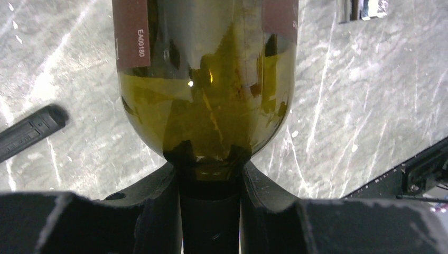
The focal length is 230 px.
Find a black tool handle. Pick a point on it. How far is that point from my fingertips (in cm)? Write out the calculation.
Where the fingertips would meet: at (214, 155), depth ≈ 14.9 cm
Black tool handle: at (32, 129), depth ≈ 15.9 cm
Ahead = object depth − fingertip depth = 15.9 − 14.9 = 1.0 cm
Right of the fingertips ≈ -12.9 cm
Down from the fingertips ≈ -1.6 cm
Straight-line distance = √(ahead² + right² + down²) = √(1.0² + (-12.9)² + (-1.6)²) = 13.0 cm
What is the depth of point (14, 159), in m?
0.171
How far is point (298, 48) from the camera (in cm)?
22.8
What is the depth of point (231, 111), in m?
0.074
